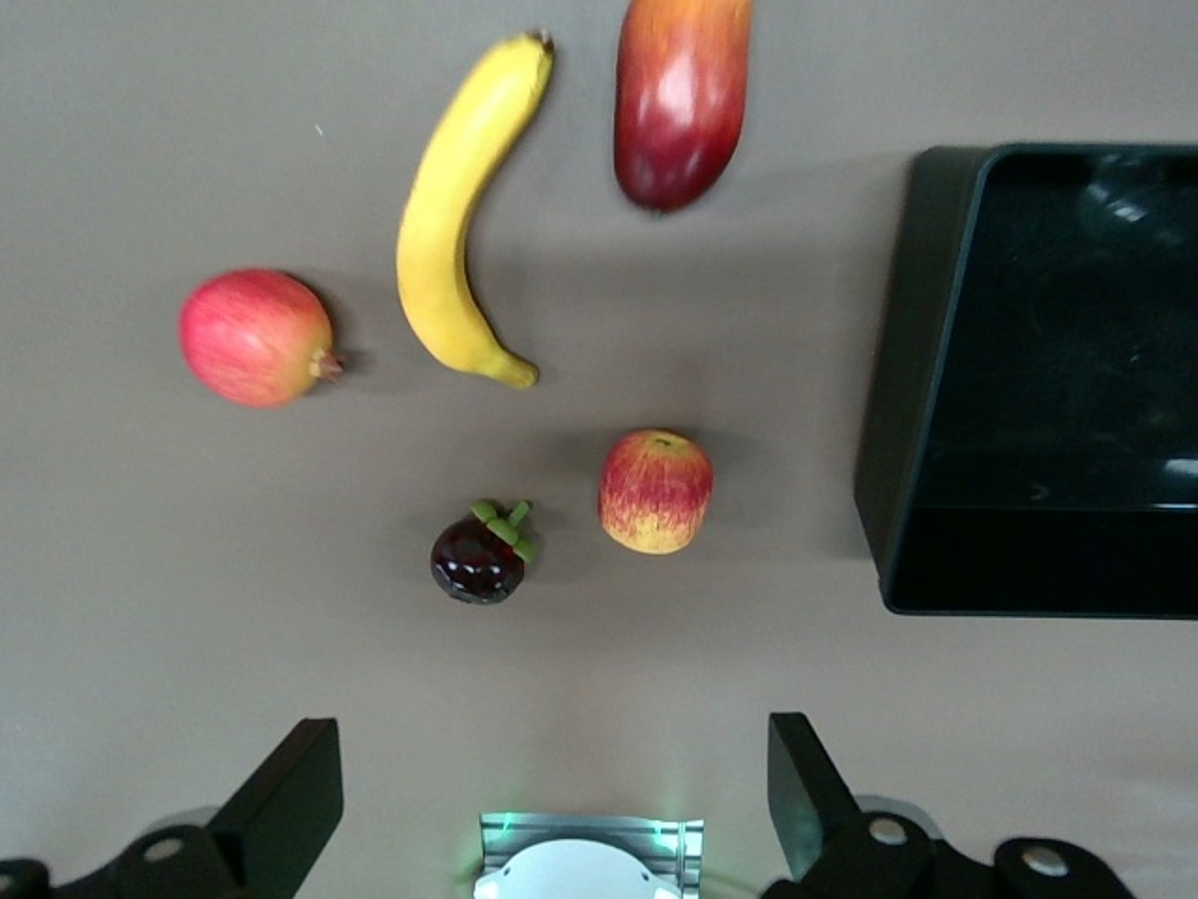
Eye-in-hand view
In image pixels, stepping by dx = x of the pinkish-red round fruit seen at <259, 336> minus x of the elongated red-and-yellow fruit seen at <678, 94> moves you which way, right or left? Answer: left
With the camera looking straight north, which compass direction, west or east, leads from the apple toward the pinkish-red round fruit seen at <259, 336>? Answer: west
Which direction, left or right as seen by the camera, moves the banana horizontally farther from the elongated red-and-yellow fruit seen at <678, 94>? Answer: left
Which edge should a side-to-side scan start from, right or left, if the banana is meant to come after the apple? Answer: right
In a coordinate system for this image where y increases upward, would the elongated red-and-yellow fruit seen at <678, 94> get a higher y value than the apple? Answer: yes
